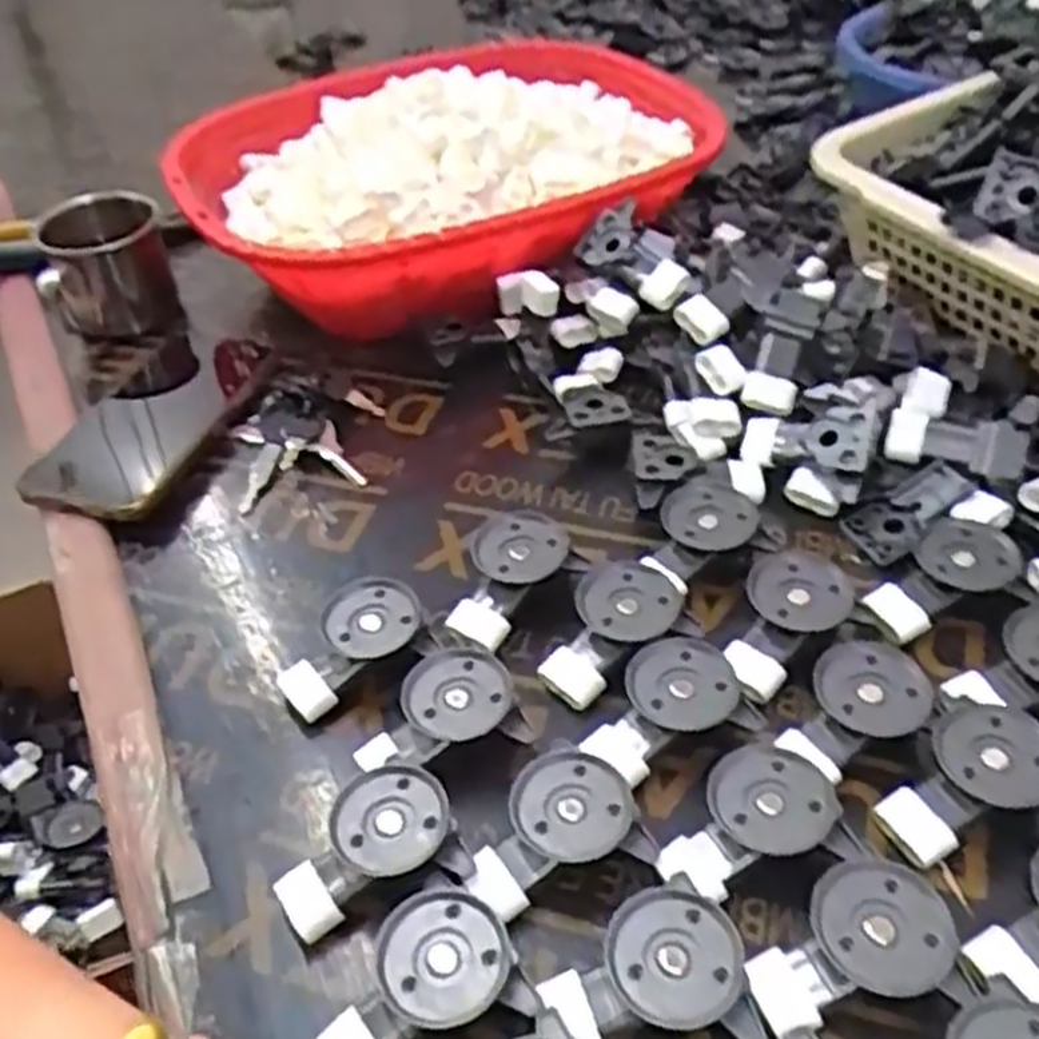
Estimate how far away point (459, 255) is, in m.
0.642
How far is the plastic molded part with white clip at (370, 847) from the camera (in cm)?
36.4
